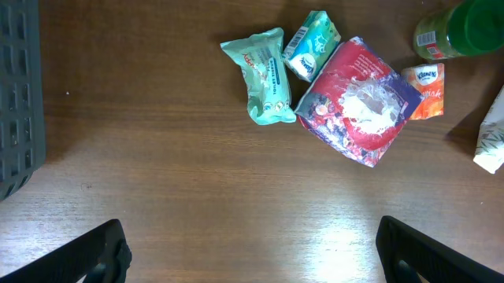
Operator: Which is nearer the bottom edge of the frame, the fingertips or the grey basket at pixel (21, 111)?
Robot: the fingertips
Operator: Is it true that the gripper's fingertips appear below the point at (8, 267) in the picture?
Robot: no
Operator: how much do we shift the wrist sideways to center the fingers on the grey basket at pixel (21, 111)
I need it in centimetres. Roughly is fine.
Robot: 25 cm left
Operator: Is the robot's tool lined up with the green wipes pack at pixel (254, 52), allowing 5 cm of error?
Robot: yes
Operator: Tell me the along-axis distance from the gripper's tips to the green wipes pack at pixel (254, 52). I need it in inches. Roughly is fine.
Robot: 10 in
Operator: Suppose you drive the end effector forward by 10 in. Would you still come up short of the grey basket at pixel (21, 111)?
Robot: no
